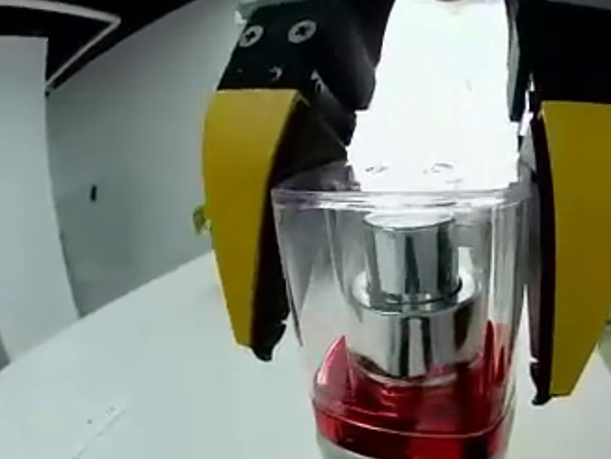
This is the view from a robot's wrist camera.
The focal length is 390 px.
shallower of the spot at column 312, row 34 and the spot at column 132, row 65: spot at column 312, row 34
the spot at column 470, row 396 to the perfume bottle located at column 415, row 374 straight line (mm): 11
depth to the spot at column 142, row 248 (mm): 2965
the spot at column 164, row 333 distance to camera (mm): 715
the perfume bottle located at column 415, row 374 distance from lens (mm): 56
